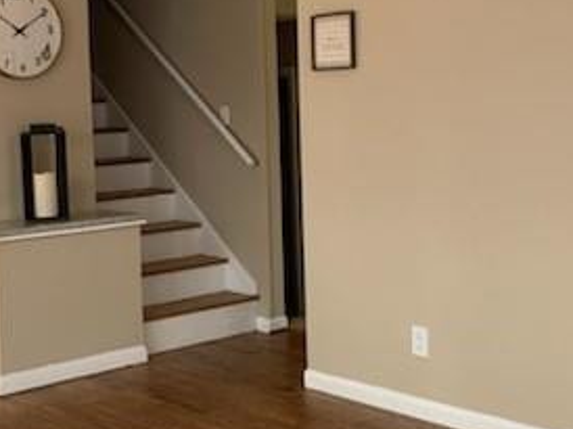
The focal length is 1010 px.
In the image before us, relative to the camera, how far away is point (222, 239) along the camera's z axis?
20.3 feet

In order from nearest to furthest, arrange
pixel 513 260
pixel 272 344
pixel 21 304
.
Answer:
pixel 513 260, pixel 21 304, pixel 272 344

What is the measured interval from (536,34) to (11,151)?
2743 mm

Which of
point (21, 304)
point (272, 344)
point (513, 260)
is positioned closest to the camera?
point (513, 260)

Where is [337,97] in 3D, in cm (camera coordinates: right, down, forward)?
(23, -53, 454)

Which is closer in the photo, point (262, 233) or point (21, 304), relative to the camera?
point (21, 304)

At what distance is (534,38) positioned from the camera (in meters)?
3.78

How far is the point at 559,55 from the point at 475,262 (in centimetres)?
88

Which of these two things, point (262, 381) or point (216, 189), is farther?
point (216, 189)

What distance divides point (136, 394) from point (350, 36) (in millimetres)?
1951

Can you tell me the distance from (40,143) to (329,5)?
1.75m

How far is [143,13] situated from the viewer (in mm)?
6602

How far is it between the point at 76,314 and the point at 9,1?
164 cm

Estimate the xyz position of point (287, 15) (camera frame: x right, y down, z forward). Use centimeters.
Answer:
(0, -122, 619)

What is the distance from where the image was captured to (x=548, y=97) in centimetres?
377

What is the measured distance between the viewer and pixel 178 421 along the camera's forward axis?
4407 millimetres

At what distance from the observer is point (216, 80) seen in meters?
6.10

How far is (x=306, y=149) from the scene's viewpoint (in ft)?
15.5

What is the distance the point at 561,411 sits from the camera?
3.90 meters

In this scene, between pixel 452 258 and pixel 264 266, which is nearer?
pixel 452 258

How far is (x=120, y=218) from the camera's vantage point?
522 cm

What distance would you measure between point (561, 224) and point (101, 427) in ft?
6.83

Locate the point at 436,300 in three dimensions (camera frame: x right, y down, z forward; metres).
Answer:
(0.61, 0.35, 4.25)
